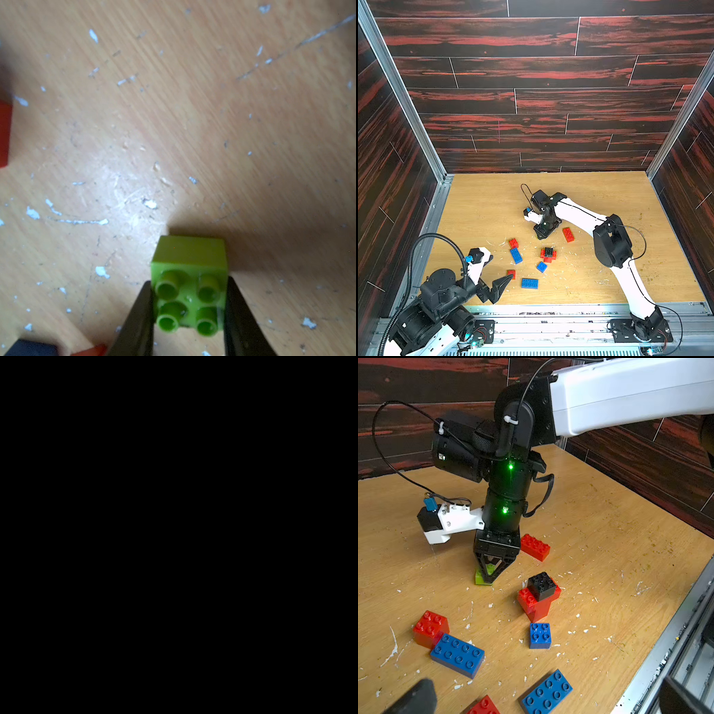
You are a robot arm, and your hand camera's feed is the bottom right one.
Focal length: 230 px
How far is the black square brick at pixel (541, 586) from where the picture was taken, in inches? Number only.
13.3
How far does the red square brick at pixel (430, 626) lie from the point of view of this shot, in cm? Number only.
30.6
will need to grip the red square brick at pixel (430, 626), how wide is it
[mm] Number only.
48
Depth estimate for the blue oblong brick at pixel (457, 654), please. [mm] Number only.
307
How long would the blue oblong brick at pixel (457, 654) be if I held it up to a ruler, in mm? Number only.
66
